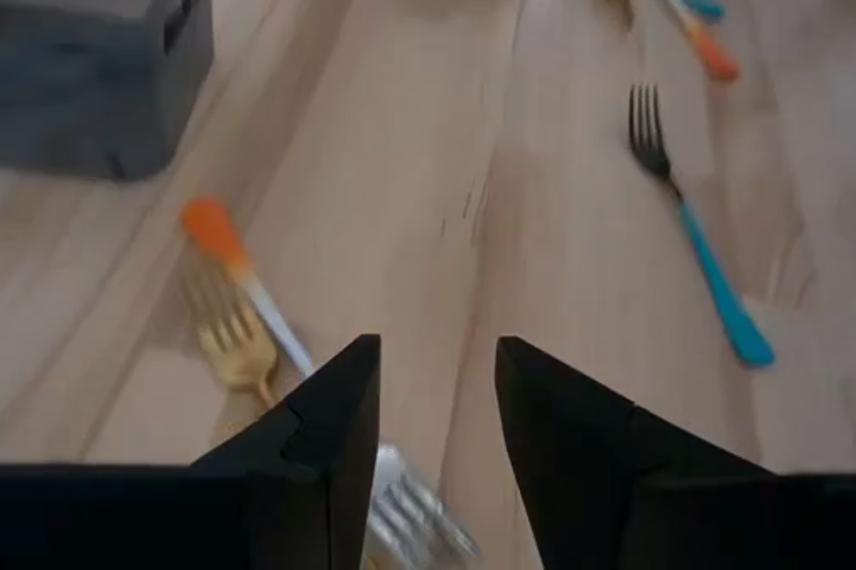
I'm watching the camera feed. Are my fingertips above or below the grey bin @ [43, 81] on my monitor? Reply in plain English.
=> The fingertips appear below the grey bin @ [43, 81] in the photo.
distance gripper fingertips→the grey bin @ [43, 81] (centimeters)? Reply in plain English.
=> The gap from the gripper tips to the grey bin is around 22.3 centimeters.
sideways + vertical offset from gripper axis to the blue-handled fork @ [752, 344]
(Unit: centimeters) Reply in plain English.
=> Aligning the claw with the blue-handled fork @ [752, 344] in the end effector's frame takes 16.4 centimeters right and 6.9 centimeters down.
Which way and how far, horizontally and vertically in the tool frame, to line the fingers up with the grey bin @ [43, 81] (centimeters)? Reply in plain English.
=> The in-plane displacement from the gripper axis to the grey bin @ [43, 81] amounts to 16.1 centimeters left and 5.3 centimeters up.
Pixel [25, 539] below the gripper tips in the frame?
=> Yes.
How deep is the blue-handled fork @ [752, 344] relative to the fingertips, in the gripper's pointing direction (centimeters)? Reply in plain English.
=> The gripper's remaining advance to be level with the blue-handled fork @ [752, 344] is 14.2 centimeters.
